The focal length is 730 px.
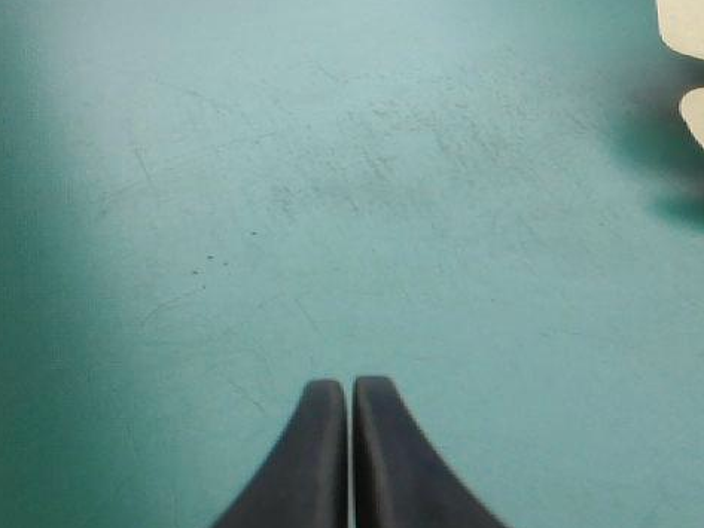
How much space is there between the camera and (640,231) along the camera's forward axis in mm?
400

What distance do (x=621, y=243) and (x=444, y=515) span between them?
344 mm

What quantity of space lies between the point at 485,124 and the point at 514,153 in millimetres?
37

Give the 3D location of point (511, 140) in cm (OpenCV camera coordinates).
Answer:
(10.1, -7.9, 46.6)

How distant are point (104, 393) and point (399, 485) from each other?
0.880 ft

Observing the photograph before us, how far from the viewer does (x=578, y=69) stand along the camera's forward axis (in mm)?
533

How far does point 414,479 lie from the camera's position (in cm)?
8.6

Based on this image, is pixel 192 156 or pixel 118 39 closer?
pixel 192 156

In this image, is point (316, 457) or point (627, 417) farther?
point (627, 417)

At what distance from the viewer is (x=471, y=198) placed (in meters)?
0.423

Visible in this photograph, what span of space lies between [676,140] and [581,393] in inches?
8.70

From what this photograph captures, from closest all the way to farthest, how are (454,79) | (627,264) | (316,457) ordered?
(316,457), (627,264), (454,79)

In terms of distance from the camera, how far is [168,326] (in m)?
0.354

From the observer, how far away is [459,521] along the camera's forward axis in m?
0.077

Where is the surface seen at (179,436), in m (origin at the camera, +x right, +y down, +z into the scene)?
(-0.072, 0.072, 0.308)

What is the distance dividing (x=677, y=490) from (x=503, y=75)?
0.329 m

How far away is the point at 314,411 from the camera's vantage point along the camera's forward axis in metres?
0.104

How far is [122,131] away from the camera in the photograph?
0.481 meters

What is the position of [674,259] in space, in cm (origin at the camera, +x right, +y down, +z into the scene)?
(16.6, -0.3, 38.3)

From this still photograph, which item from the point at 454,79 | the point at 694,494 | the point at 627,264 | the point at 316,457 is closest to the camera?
the point at 316,457

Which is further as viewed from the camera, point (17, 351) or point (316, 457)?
point (17, 351)

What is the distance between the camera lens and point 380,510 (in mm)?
81

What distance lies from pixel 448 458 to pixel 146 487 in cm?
11.9
